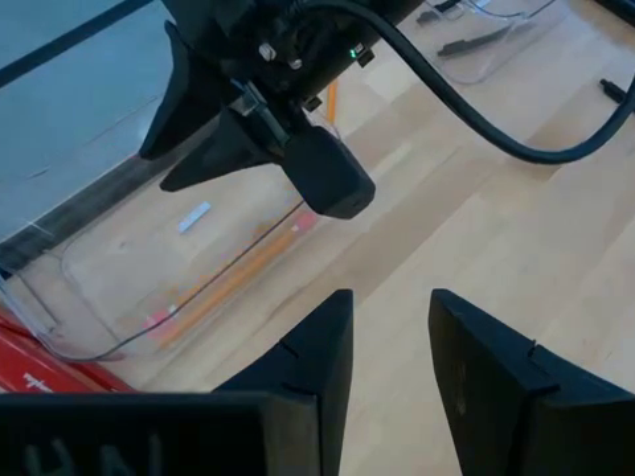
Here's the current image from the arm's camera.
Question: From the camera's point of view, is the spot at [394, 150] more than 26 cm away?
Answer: Yes.

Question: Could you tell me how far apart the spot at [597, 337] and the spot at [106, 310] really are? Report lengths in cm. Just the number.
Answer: 46.0

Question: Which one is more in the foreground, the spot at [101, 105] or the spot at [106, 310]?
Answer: spot at [106, 310]

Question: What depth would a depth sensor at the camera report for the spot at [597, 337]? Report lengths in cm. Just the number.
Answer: 38.8

